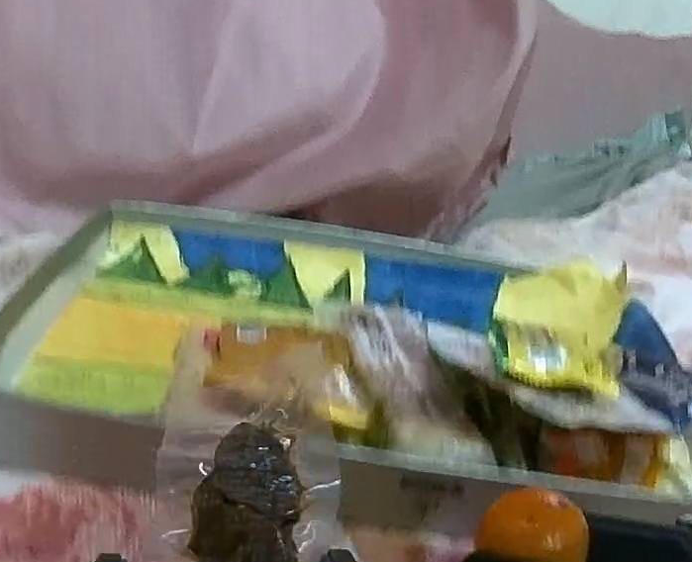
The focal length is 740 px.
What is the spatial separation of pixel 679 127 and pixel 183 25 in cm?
66.9

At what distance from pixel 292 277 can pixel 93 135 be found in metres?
0.225

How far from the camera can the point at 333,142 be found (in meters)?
0.623

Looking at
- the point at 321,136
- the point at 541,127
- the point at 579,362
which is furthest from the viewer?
the point at 541,127

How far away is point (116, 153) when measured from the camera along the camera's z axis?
57.9 centimetres

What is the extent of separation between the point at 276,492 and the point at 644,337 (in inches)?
13.42

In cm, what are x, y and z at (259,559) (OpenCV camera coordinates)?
(-1.6, 5.4, 13.6)

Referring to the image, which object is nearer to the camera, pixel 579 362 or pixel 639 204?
pixel 579 362

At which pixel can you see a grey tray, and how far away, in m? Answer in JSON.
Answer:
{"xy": [57, 424], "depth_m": 0.249}

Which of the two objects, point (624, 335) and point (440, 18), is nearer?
point (624, 335)

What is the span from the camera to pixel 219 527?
142mm

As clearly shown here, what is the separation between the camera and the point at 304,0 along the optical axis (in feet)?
1.922

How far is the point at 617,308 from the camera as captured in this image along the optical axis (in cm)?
46.5

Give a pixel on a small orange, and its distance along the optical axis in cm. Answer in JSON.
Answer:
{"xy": [533, 528], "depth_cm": 19.9}

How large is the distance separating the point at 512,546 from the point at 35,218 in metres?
0.487

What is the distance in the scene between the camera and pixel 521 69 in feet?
1.796

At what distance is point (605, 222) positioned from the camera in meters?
0.665

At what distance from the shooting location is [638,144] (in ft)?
2.833

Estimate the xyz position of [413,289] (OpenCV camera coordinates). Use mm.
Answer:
(45, 5, 485)
